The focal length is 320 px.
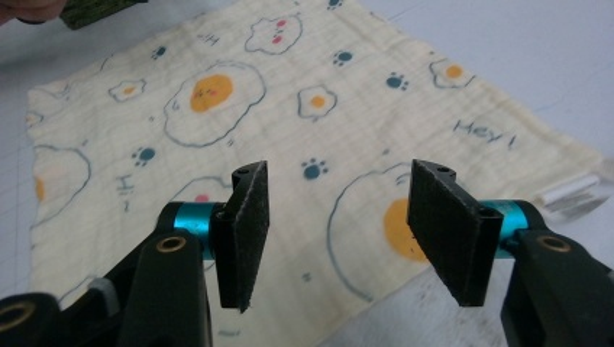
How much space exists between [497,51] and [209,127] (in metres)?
0.20

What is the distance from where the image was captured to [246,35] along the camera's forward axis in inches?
10.78

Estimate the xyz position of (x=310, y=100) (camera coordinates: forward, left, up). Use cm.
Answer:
(21.4, -0.3, 4.9)

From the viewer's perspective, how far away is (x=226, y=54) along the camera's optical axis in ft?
0.86

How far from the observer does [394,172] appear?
0.562 ft

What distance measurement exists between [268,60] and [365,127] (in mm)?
106

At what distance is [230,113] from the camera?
0.22 metres

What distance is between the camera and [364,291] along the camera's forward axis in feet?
0.46

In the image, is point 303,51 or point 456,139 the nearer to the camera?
point 456,139

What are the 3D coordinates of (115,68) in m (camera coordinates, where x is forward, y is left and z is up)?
(0.280, 0.171, 0.094)

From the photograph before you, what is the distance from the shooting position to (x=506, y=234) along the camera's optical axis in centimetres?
7.2

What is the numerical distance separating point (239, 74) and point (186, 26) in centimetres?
10.7

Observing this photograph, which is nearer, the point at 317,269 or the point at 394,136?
the point at 317,269

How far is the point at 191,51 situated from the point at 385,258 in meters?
0.24

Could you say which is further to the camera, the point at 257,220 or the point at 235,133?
the point at 235,133

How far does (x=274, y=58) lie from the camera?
9.77 inches

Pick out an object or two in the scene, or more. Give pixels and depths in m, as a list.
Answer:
- white label (571,193): 0.149 m

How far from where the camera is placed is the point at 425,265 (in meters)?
0.14
